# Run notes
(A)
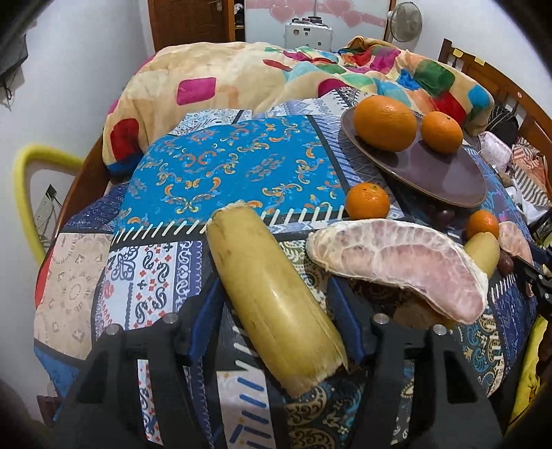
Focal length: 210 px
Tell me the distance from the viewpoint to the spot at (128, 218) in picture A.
15.3 centimeters

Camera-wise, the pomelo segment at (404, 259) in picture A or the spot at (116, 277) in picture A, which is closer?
The pomelo segment at (404, 259) in picture A

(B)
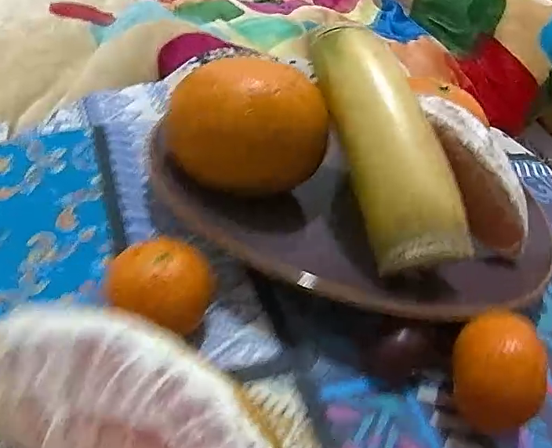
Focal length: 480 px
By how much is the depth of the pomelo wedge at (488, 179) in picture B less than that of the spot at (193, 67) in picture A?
22.5 centimeters

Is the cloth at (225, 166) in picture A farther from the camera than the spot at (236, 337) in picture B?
Yes

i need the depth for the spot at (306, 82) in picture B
19.0 centimeters

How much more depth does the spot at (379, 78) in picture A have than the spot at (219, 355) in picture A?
37.5 centimeters

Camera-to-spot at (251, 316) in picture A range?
8.9 centimeters

